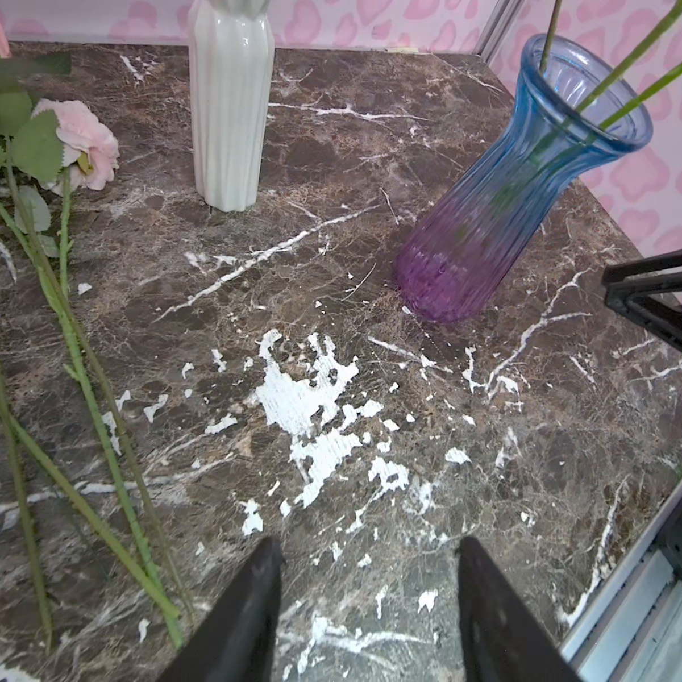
Horizontal direction for moving the white vase at (231, 44) to the blue vase at (462, 247)? (left/right) Answer: Right.
For the blue vase at (462, 247), the stationary target, which direction must the ruffled pink flower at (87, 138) be moved horizontally in the image? Answer: Right.
On screen, is the blue vase at (462, 247) positioned down or up compared with the ruffled pink flower? Answer: Down.
Advancing 700 mm: do the gripper fingertips stop short of the blue vase at (462, 247)? Return a boolean. Answer: False
The white vase at (231, 44) won't move. To reach it, does the blue vase at (462, 247) go up or down in the image? Answer: Up.
Picture the gripper moving 700 mm forward the way it points: would its fingertips end up short of the ruffled pink flower? Return a boolean. Answer: False
